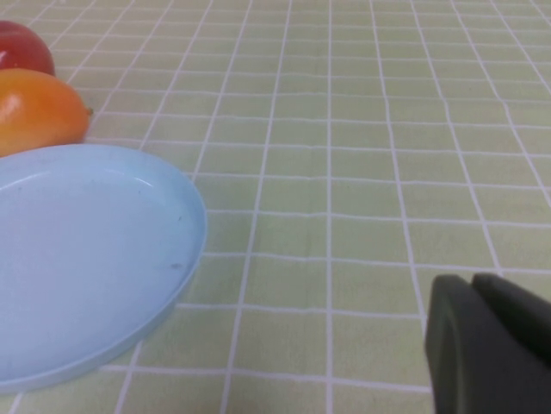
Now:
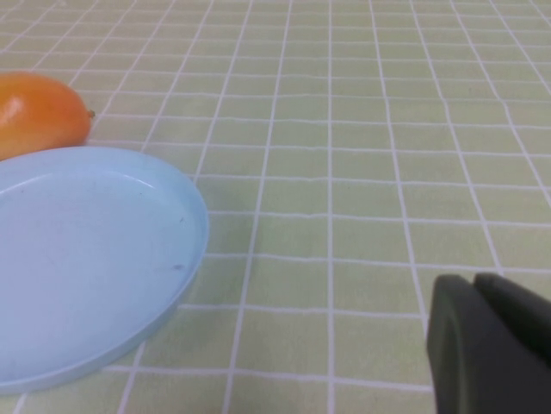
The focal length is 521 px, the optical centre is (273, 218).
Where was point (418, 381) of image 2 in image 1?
[417, 382]
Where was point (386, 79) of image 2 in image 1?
[386, 78]
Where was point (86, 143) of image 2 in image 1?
[84, 141]
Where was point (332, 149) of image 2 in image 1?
[332, 148]
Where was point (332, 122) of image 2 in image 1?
[332, 120]
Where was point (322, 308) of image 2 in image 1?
[320, 308]
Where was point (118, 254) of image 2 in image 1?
[115, 253]
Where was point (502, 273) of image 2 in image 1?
[501, 274]
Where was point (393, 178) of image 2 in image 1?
[392, 178]
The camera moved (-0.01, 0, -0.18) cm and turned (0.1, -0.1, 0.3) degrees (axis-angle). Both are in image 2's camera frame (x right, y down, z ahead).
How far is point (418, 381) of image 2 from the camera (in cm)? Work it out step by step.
Same point in image 1: (417, 382)
Lens distortion: small
With the camera's turn undone = (417, 382) rotated by (-0.1, 0.1, -0.3) degrees = (419, 382)
Shift in x = 419 - 418 = 1 px, too small to triangulate
Estimated depth ≈ 25.9 cm
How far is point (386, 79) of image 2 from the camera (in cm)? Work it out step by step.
Same point in image 1: (386, 78)
Lens distortion: small
With the camera's turn undone = (386, 78) rotated by (-0.1, 0.1, -0.3) degrees = (386, 78)
Shift in y = 78 - 79 = -1 px, too small to triangulate
Estimated depth ≈ 50.6 cm
